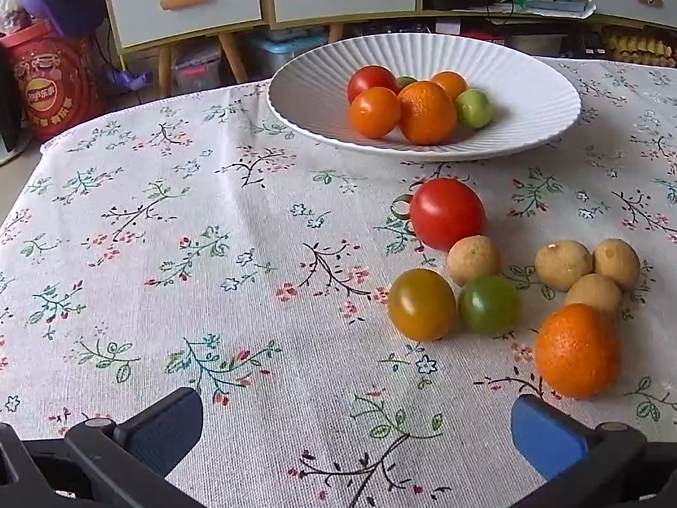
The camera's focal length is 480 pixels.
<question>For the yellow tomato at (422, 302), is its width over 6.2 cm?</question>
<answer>No</answer>
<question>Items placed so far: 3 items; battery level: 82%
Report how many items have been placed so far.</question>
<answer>So far, 3 items have been placed.</answer>
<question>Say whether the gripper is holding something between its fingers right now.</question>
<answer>No, it's empty.</answer>
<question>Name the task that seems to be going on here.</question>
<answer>Sorting small produce into a dish</answer>
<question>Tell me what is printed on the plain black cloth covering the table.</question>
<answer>The cloth is not plain black; it is a whitish cloth printed with flowers and leafy sprigs.</answer>
